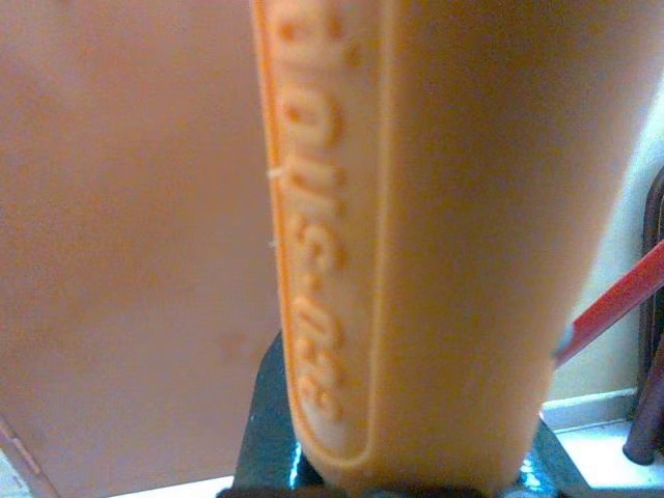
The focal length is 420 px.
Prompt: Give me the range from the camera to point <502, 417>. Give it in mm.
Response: 58

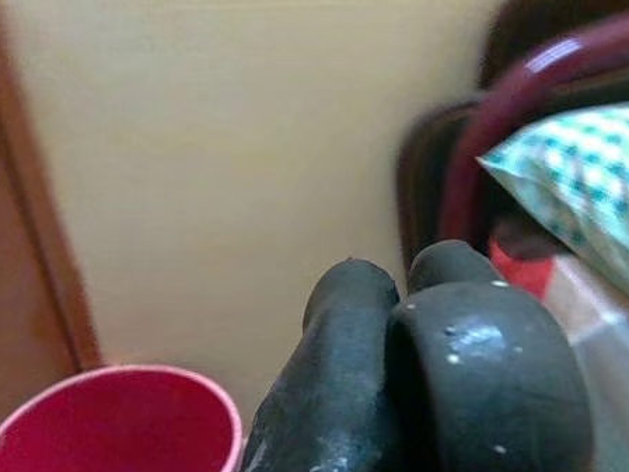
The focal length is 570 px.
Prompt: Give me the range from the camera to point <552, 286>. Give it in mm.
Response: 523

